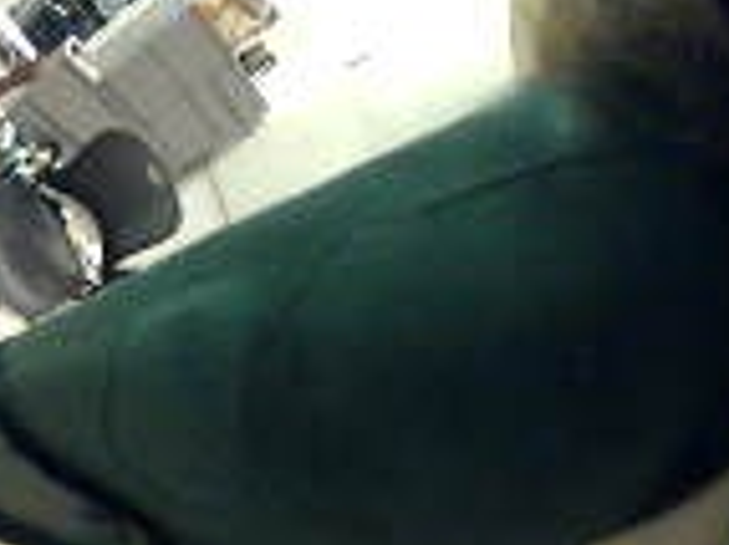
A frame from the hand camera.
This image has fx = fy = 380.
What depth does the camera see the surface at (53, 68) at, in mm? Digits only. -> 1388
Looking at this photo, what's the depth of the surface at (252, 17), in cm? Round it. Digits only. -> 193
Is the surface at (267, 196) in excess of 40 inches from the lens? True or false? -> True
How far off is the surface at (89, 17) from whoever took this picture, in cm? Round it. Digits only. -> 259
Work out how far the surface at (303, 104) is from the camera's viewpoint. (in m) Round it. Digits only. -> 2.30
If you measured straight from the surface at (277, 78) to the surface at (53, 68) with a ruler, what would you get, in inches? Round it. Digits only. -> 58
